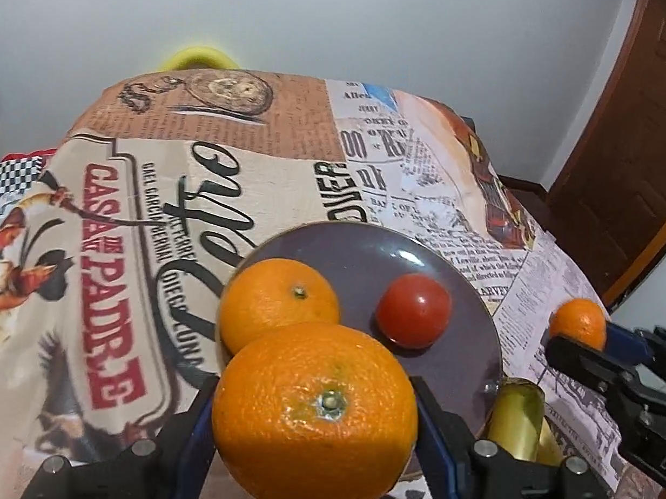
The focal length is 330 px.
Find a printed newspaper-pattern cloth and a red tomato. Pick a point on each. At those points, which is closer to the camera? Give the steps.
Printed newspaper-pattern cloth: at (110, 250), depth ≈ 22.7 cm
Red tomato: at (412, 308), depth ≈ 19.3 cm
Compare the depths: 19.3 < 22.7
Answer: red tomato
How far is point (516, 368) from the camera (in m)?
0.234
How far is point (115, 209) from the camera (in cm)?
25.9
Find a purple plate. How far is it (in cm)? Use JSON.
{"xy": [455, 375], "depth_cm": 21.1}
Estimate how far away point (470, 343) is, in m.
0.223
